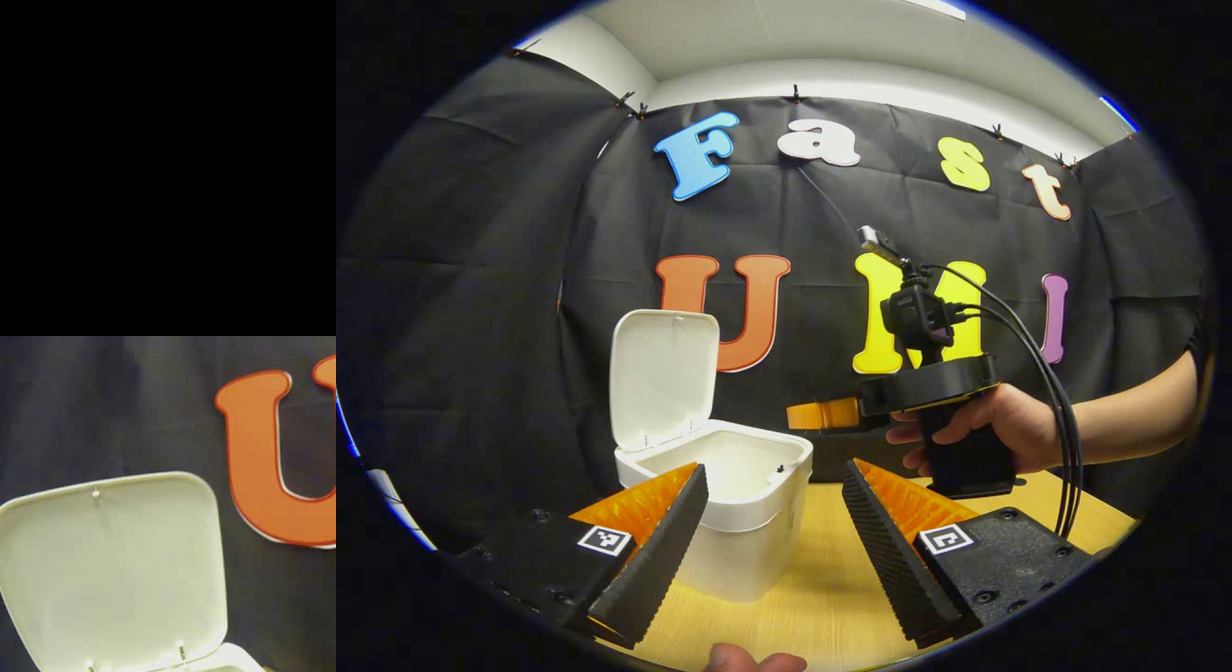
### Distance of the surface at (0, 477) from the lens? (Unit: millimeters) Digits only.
758

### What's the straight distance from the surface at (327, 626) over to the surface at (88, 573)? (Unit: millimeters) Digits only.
346

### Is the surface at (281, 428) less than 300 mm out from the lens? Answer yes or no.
no

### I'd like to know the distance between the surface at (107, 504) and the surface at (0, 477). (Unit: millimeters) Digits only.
600

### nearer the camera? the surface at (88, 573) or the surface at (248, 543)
surface at (88, 573)

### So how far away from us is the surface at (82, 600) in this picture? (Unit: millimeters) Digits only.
292

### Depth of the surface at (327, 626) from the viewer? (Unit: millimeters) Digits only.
415

